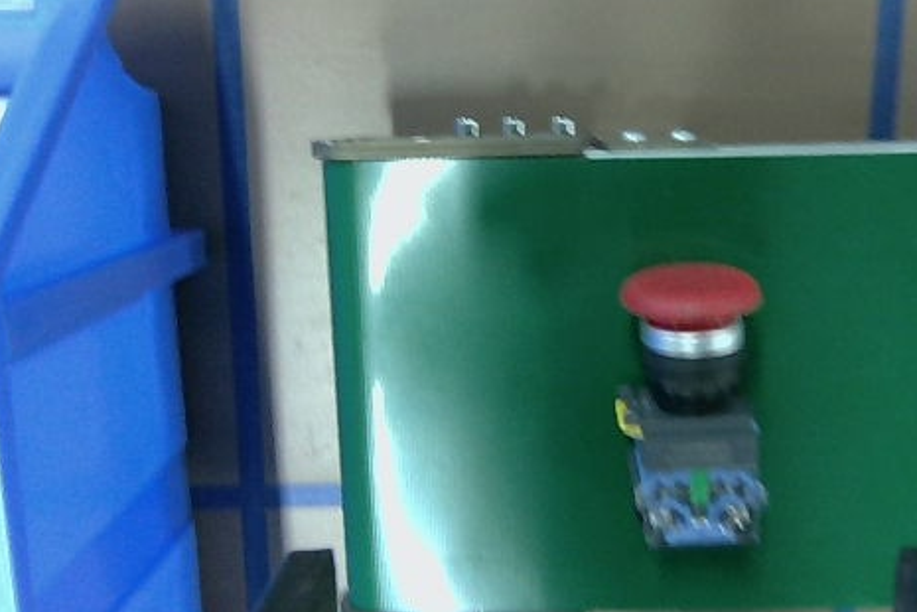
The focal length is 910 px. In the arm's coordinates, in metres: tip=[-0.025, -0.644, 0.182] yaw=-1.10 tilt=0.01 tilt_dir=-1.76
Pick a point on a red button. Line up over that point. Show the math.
Red button: pixel (691, 393)
Where the gripper would land: (594, 377)
Offset right in the picture: about 0.029 m
Offset up in the picture: about -0.003 m
Picture right, in the arm's axes = (cos(yaw), sin(yaw)) = (cos(-1.10), sin(-1.10)) = (0.454, -0.891)
Picture up, in the arm's axes = (-sin(yaw), cos(yaw)) = (0.891, 0.454)
Move = offset right * picture right + offset up * picture up = 0.029 * (0.454, -0.891) + (-0.003) * (0.891, 0.454) = (0.010, -0.027) m
Goal = tip + move = (-0.025, -0.644) + (0.010, -0.027) = (-0.015, -0.671) m
Distance to move = sqrt(0.010^2 + (-0.027)^2) = 0.029 m
Already lined up (within 0.02 m)? 0.029 >= 0.02, so no
